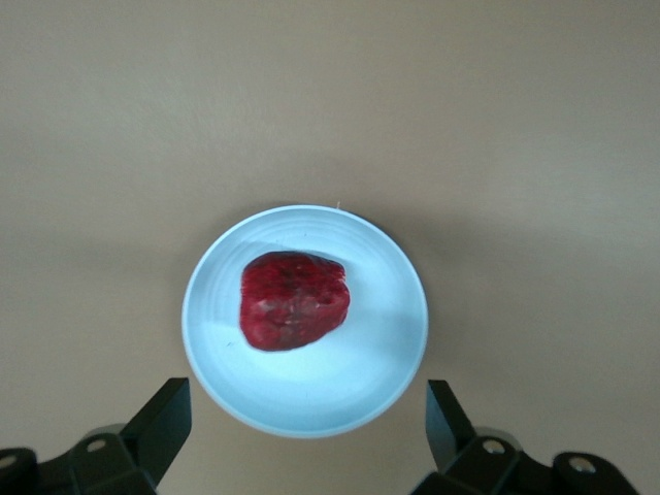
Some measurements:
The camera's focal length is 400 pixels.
[request] The dark red apple: lateral and vertical shift needed to align the TCP in mm?
[reply] Left by 16 millimetres; up by 25 millimetres
[request] By how much should the gripper move forward to bring its tips level with the dark red apple in mm?
[reply] 110 millimetres
[request] Is the arm lined up on the plate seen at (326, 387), give or take 40 millimetres? Reply YES or NO.
[reply] NO
[request] How much approach distance remains between the fingertips and the plate in mm?
[reply] 187 millimetres
